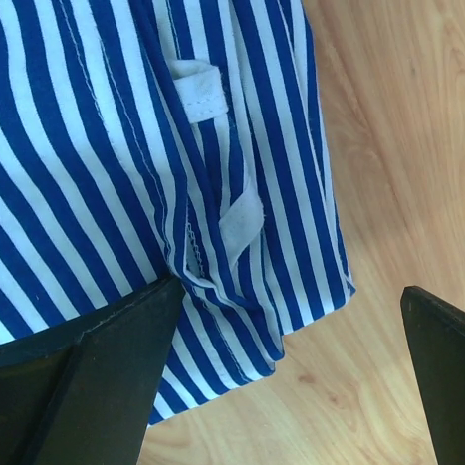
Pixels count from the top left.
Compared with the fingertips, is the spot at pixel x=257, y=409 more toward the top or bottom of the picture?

Bottom.

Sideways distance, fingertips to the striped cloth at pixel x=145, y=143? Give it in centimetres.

Left 4.2 centimetres.

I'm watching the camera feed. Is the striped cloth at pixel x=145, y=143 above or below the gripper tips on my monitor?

Above.

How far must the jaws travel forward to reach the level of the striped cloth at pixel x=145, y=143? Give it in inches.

About 0.5 inches.

